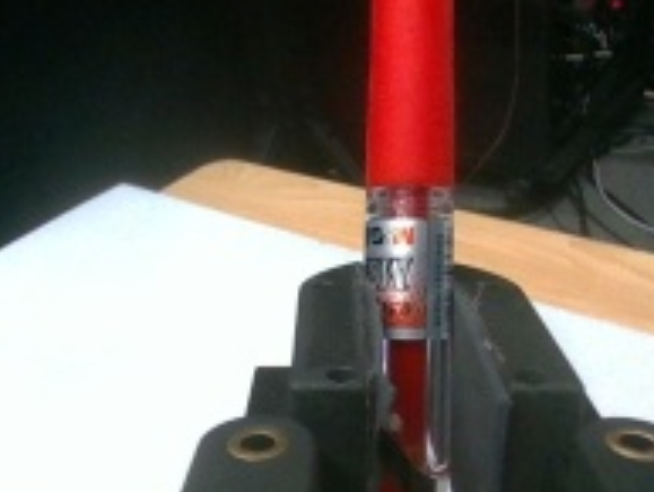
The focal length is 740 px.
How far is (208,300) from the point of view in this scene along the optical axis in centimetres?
40.8

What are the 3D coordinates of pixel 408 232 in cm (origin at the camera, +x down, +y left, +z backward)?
(-0.2, -1.1, -10.0)

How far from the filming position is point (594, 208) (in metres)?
1.630

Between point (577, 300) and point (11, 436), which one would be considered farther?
point (577, 300)

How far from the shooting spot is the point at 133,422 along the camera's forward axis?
0.330m

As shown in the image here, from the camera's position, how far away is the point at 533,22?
1.392 metres

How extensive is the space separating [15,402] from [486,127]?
1.257 metres

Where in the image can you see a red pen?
[411,103]

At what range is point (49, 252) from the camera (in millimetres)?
482

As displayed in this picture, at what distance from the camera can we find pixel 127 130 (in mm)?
950

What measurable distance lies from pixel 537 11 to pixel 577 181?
0.496m

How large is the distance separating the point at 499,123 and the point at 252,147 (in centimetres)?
49.4

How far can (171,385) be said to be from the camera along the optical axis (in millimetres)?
349

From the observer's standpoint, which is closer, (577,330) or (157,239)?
(577,330)

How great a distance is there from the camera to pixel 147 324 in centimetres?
39.7

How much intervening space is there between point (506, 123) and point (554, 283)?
3.628 feet

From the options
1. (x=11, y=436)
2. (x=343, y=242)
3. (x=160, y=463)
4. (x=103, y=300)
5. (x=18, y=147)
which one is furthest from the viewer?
(x=18, y=147)

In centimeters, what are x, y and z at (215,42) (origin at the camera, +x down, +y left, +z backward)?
(-32.0, 17.7, -118.6)
